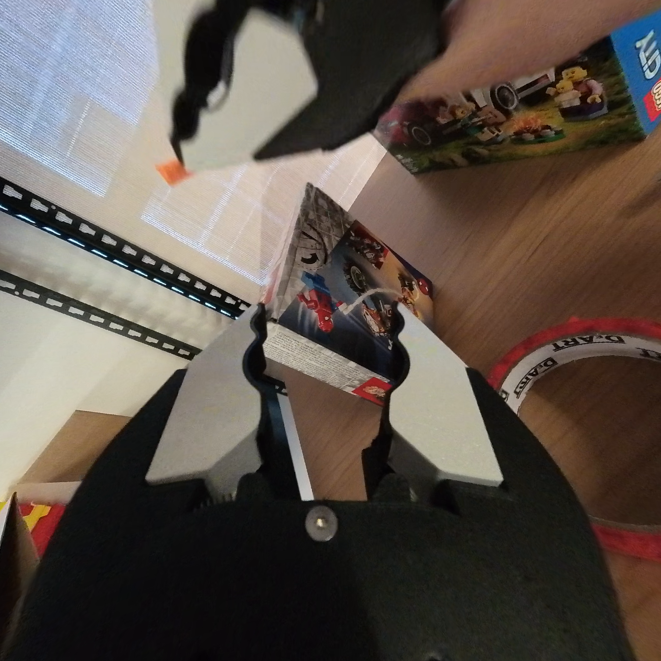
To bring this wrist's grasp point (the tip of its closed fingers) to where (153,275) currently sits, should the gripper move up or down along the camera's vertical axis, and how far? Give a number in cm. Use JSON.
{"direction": "up", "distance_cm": 8.2}

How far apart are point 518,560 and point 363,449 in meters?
0.212

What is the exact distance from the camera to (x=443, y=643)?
3.8 cm

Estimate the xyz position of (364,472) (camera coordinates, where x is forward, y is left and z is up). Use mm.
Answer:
(236, -29, -121)

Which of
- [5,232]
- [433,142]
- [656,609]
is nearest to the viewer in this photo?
[656,609]

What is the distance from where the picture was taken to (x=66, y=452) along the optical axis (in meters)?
0.292

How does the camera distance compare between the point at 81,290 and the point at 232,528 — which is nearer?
the point at 232,528

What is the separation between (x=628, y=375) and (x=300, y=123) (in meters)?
0.186

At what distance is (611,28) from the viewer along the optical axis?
0.240 ft

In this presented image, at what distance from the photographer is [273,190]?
1.635 feet

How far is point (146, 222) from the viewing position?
462 millimetres

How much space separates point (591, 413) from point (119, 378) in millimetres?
691

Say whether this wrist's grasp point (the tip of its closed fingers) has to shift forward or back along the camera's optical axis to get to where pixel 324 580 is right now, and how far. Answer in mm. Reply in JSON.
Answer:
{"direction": "back", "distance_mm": 109}

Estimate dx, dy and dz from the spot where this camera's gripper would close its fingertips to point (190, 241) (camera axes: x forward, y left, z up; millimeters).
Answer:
(340, 248, 143)

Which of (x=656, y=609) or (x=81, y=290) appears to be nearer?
(x=656, y=609)

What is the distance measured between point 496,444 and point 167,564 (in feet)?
0.234

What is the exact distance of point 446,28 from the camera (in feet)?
0.241

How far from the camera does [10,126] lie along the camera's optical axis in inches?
14.64

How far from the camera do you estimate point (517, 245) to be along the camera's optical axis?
0.216 metres

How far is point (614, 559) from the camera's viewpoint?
114mm

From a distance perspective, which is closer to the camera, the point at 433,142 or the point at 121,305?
the point at 433,142

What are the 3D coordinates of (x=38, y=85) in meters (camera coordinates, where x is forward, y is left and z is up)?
(0.365, 0.385, 0.323)

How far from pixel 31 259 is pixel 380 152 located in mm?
613

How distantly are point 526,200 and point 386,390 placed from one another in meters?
0.194

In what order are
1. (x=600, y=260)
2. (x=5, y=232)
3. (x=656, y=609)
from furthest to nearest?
1. (x=5, y=232)
2. (x=600, y=260)
3. (x=656, y=609)

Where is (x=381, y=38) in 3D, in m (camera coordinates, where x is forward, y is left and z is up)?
(0.066, -0.012, 0.070)

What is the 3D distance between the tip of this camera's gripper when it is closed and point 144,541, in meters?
0.120
